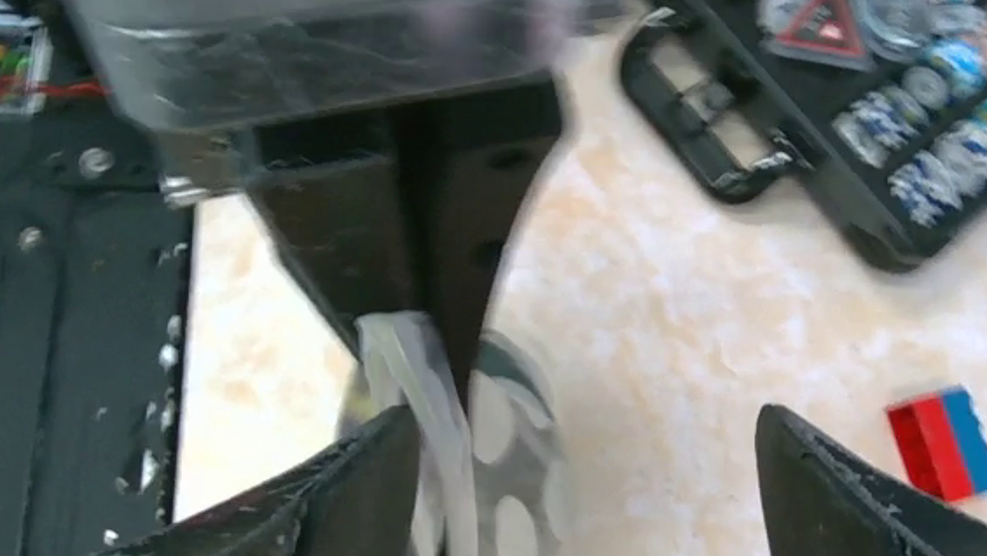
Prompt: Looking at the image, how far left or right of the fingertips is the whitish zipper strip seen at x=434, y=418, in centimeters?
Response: left: 3.1

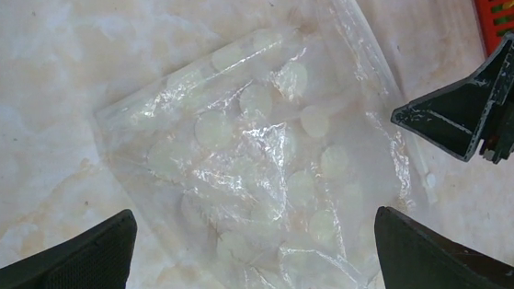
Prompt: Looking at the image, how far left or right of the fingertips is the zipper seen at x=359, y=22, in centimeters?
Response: right: 9.9

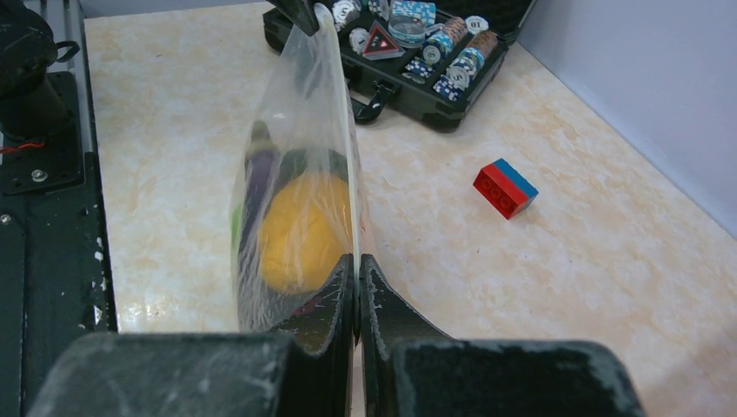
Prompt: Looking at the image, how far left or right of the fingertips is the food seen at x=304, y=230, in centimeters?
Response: left: 3.4

